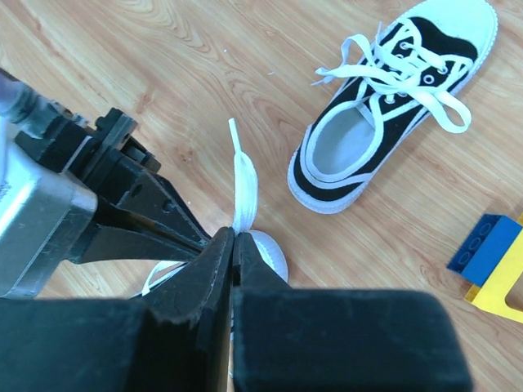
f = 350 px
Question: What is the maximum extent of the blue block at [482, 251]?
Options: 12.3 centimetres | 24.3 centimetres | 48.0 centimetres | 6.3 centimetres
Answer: 6.3 centimetres

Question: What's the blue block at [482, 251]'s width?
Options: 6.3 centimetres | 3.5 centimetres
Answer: 3.5 centimetres

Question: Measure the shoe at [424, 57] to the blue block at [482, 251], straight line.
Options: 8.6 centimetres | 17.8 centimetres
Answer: 17.8 centimetres

